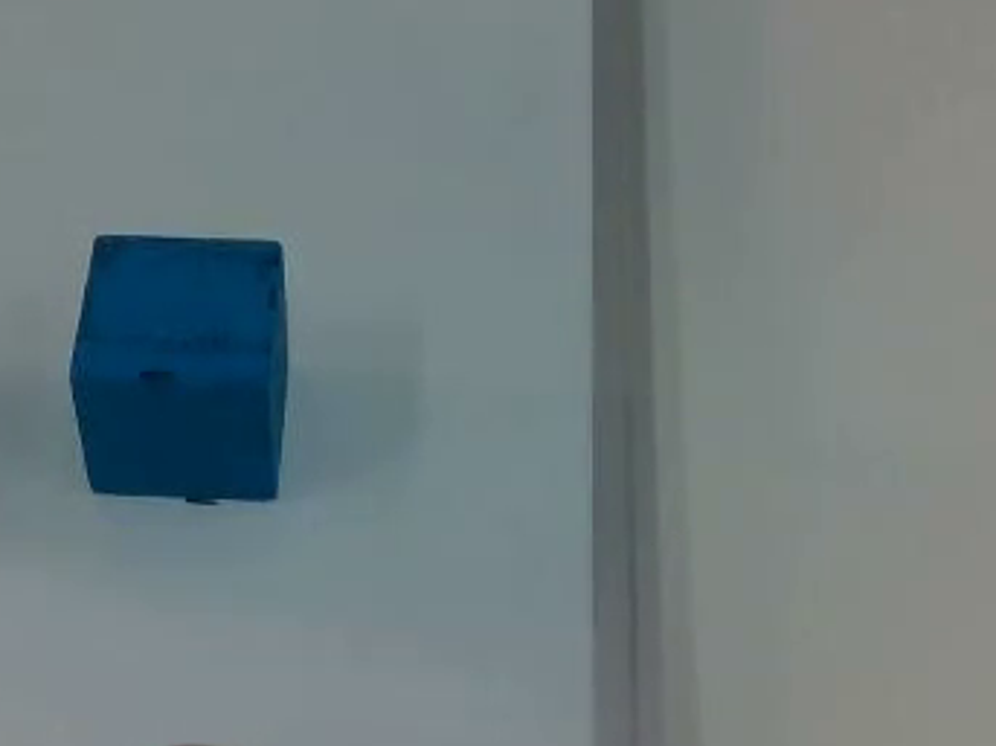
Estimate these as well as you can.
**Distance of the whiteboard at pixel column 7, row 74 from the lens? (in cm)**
Roughly 58.1cm.

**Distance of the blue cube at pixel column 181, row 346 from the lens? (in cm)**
Roughly 43.1cm.

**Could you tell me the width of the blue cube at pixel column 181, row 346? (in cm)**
5.2cm or so.

